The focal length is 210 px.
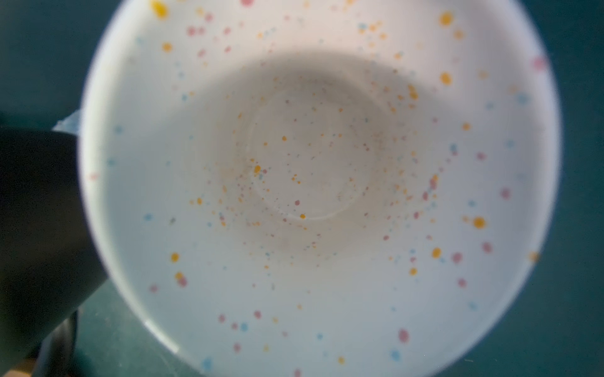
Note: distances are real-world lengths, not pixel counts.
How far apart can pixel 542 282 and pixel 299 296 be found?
200 millimetres

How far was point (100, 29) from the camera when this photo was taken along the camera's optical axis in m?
0.126

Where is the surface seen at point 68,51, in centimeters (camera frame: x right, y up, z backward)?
(-14.3, 6.9, -12.8)

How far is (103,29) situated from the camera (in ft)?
0.415

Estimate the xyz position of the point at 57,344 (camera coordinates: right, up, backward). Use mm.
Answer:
(-185, -121, -159)

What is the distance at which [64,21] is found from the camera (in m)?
0.125

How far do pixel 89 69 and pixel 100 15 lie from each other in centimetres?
3.0

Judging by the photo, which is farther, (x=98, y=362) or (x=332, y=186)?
(x=98, y=362)

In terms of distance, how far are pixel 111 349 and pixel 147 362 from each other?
2.8cm

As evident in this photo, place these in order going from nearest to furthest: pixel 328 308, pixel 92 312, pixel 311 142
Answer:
pixel 328 308
pixel 311 142
pixel 92 312

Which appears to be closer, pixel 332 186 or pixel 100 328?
pixel 332 186

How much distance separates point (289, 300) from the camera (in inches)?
2.90

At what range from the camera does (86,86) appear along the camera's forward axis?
0.431 ft

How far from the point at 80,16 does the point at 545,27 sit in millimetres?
283

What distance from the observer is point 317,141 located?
11.9 cm

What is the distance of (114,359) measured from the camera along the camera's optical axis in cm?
16.3

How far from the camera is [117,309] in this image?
15.6 cm
